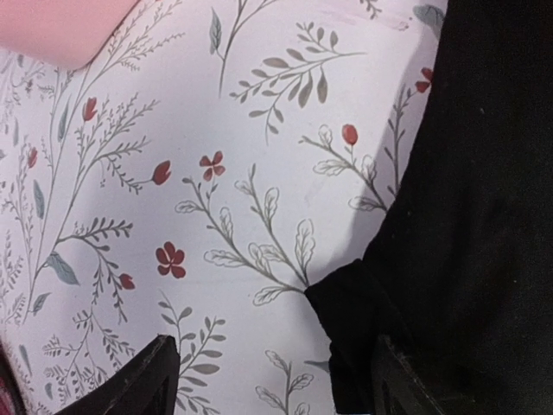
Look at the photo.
The TCP must translate sideways to align with the black fabric at pixel 452,277, by 56 mm right.
In end-effector coordinates, the vertical delta from the gripper's pointing axis to the black fabric at pixel 452,277 is 32 mm up.
The black fabric at pixel 452,277 is at a depth of 79 mm.
